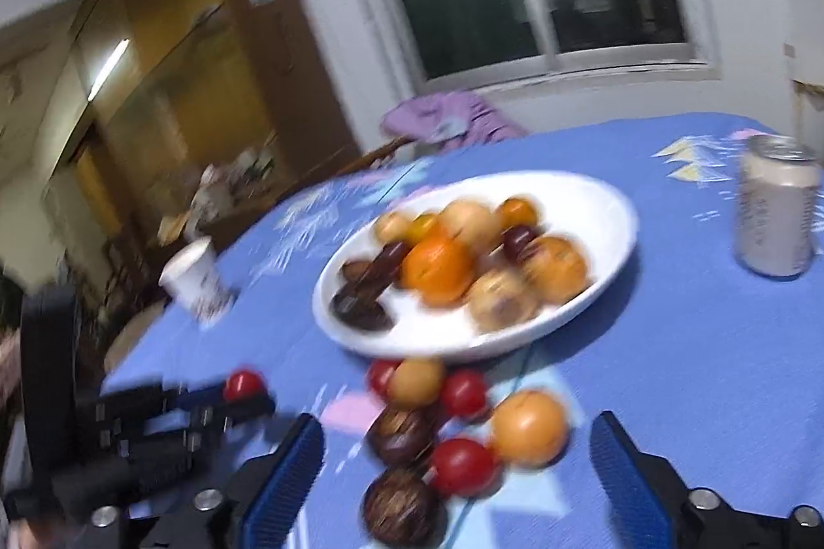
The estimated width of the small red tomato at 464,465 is 3.2 centimeters.
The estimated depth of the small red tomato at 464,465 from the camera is 17.1 centimeters.
